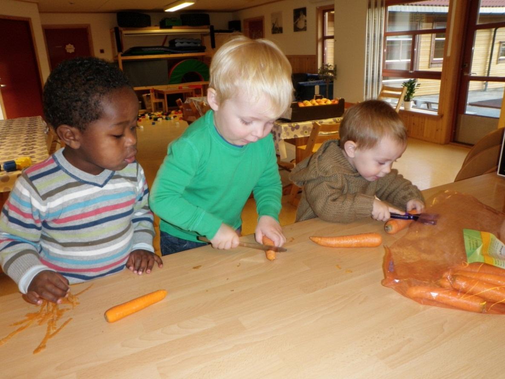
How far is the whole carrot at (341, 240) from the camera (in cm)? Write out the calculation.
Edges: (312, 241), (382, 240)
True size ≈ 19.1 cm
Apparent size = √((382 - 312)² + (241 - 240)²) = 70 px
Focal length ≈ 370 px
Depth = focal length × true size / apparent size = 370 × 19.1 / 70 = 101.0 cm
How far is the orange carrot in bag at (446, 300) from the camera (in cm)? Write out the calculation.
Edges: (408, 288), (485, 306)
True size ≈ 16.2 cm
Apparent size = √((485 - 408)² + (306 - 288)²) = 79 px
Depth = focal length × true size / apparent size = 370 × 16.2 / 79 = 75.9 cm
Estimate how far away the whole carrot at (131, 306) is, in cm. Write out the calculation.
Edges: (105, 318), (166, 293)
True size ≈ 13.6 cm
Apparent size = √((166 - 105)² + (318 - 293)²) = 66 px
Depth = focal length × true size / apparent size = 370 × 13.6 / 66 = 76.2 cm
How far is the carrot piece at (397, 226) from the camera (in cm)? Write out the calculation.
Edges: (387, 233), (409, 220)
True size ≈ 7.6 cm
Apparent size = √((409 - 387)² + (233 - 220)²) = 26 px
Depth = focal length × true size / apparent size = 370 × 7.6 / 26 = 108.2 cm
